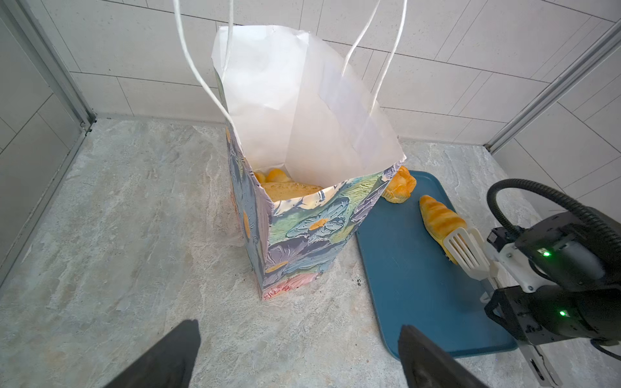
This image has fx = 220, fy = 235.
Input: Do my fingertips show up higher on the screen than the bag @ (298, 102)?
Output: No.
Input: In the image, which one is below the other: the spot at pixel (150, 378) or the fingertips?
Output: In the image, the spot at pixel (150, 378) is below the fingertips.
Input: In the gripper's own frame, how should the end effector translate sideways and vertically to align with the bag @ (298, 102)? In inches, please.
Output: You'd move 0.1in right and 2.7in up.
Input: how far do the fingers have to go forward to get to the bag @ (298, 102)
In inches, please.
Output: Around 11.9in to go.
